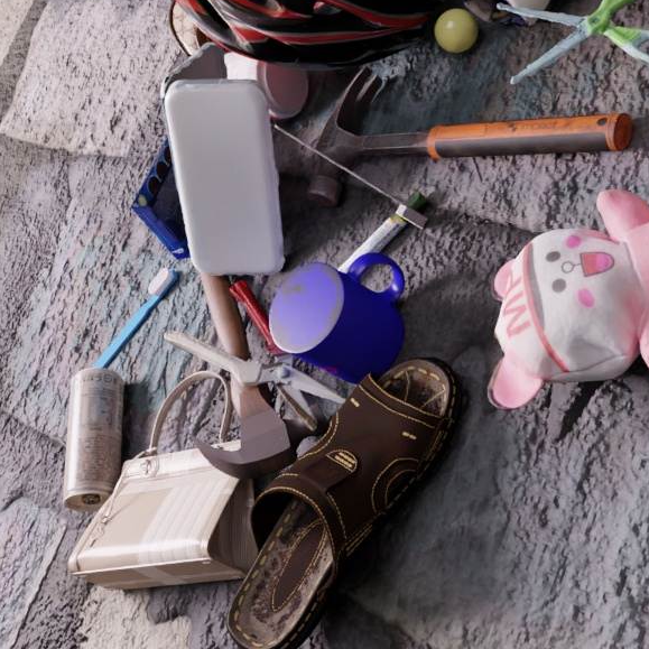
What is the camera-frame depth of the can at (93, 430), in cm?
102.8
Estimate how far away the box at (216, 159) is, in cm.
98.1
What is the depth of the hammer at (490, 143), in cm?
90.3
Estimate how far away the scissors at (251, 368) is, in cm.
91.2
